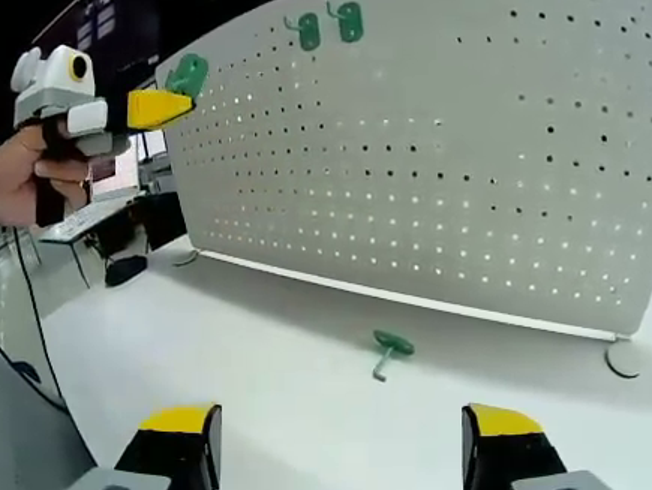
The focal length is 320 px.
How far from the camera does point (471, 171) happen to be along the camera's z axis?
264 millimetres

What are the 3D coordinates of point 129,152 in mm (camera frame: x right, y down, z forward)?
(-525, -253, 705)

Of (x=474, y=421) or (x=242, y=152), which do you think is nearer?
(x=474, y=421)

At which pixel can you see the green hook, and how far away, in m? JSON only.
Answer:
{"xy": [188, 74], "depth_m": 0.190}

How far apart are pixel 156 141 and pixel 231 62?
16.261ft

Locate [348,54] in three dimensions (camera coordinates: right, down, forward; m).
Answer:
(0.021, -0.192, 0.278)

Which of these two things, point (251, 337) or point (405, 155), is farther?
point (251, 337)

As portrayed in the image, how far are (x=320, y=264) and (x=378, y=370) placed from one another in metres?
0.180

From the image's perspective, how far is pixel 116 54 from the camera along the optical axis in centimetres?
53.9

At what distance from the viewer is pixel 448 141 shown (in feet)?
0.867

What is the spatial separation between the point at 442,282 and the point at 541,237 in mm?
120

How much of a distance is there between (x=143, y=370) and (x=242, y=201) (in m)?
0.272

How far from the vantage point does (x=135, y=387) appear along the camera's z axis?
0.274 metres

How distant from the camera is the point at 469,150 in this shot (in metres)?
0.257

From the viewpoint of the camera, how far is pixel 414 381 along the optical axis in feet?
0.836

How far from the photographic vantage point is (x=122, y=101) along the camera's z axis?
0.177 m

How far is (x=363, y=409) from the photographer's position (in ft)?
0.771

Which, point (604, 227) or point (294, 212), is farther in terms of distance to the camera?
point (294, 212)

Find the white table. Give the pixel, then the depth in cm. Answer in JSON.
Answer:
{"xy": [288, 432], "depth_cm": 22.1}
